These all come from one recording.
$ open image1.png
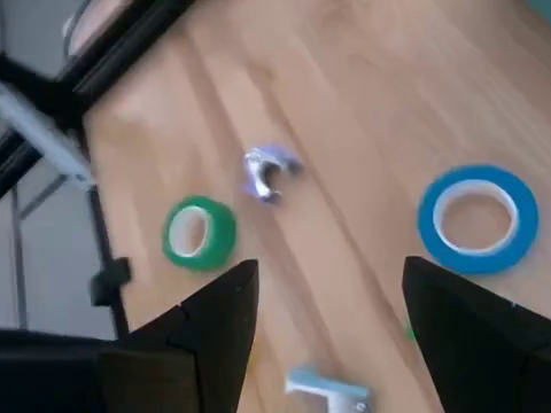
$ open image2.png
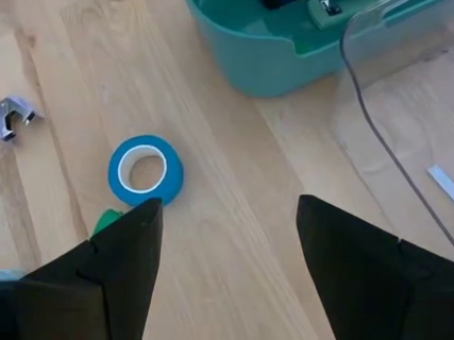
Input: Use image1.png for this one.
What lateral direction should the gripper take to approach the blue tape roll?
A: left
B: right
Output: B: right
